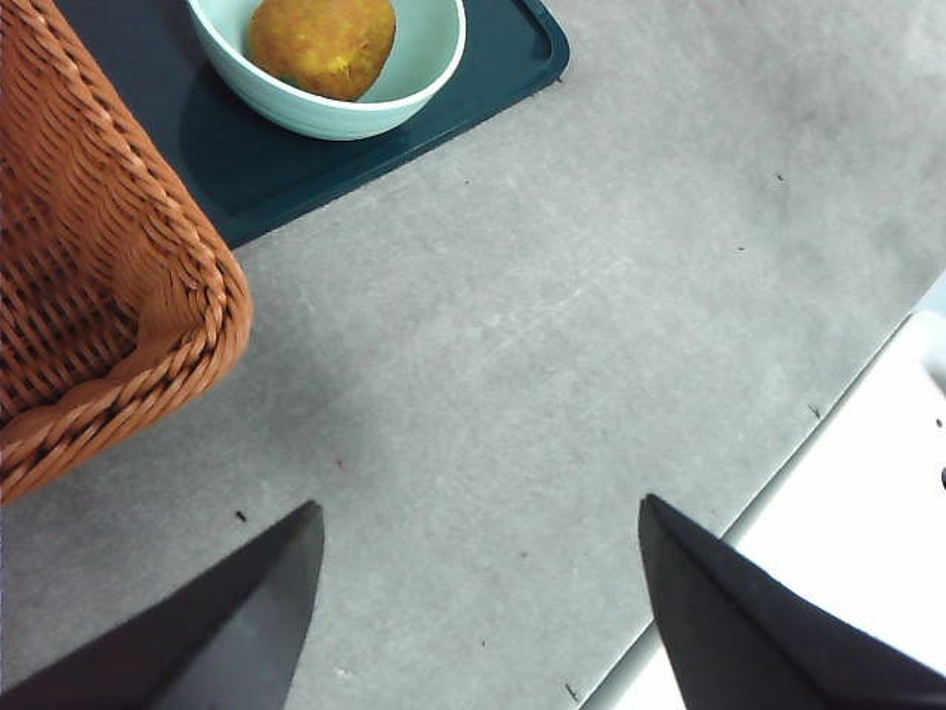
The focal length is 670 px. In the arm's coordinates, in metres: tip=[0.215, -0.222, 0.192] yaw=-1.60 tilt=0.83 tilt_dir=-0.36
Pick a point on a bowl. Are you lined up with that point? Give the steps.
Bowl: pixel (422, 62)
Where the gripper would land, going straight down: (346, 591)
Gap right in the image ≈ 0.008 m
Gap up in the image ≈ 0.233 m
Image right, in the arm's axes = (cos(yaw), sin(yaw)) = (cos(-1.60), sin(-1.60)) = (-0.029, -1.000)
Image up, in the arm's axes = (-sin(yaw), cos(yaw)) = (1.000, -0.029)
Move = gap right * image right + gap up * image up = 0.008 * (-0.029, -1.000) + 0.233 * (1.000, -0.029) = (0.233, -0.015) m
Target = tip + move = (0.215, -0.222) + (0.233, -0.015) = (0.448, -0.237) m
Distance to move = sqrt(0.233^2 + (-0.015)^2) = 0.233 m
Lined up (within 0.02 m)? 0.233 >= 0.02, so no
